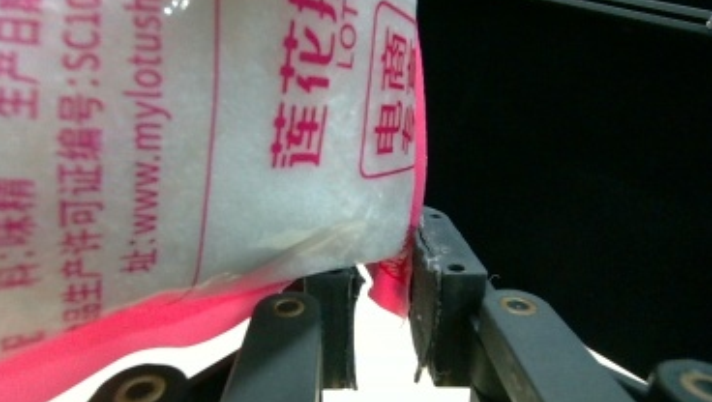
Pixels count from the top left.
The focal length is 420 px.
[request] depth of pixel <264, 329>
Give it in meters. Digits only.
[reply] 0.065
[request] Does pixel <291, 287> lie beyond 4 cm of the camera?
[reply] Yes
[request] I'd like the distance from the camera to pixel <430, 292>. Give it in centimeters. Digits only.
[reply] 7.9
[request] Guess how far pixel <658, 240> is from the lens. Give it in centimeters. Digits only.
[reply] 32.5
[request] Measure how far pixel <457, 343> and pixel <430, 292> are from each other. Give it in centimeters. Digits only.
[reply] 1.1
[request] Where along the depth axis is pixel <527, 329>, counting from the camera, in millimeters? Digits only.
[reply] 66
